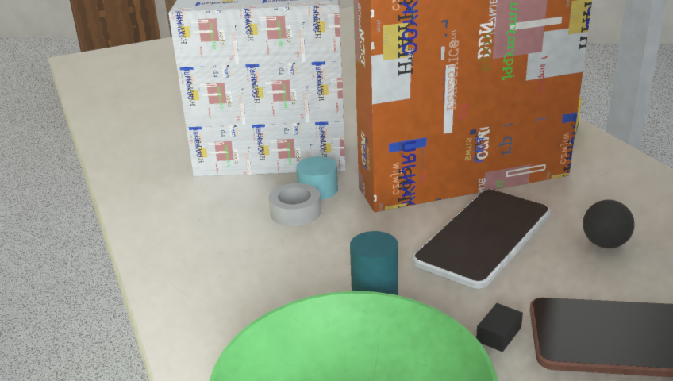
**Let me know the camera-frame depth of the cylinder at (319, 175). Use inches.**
29.4 inches

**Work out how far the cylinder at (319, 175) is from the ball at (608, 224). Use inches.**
10.7 inches

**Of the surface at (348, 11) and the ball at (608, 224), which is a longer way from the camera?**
the surface at (348, 11)

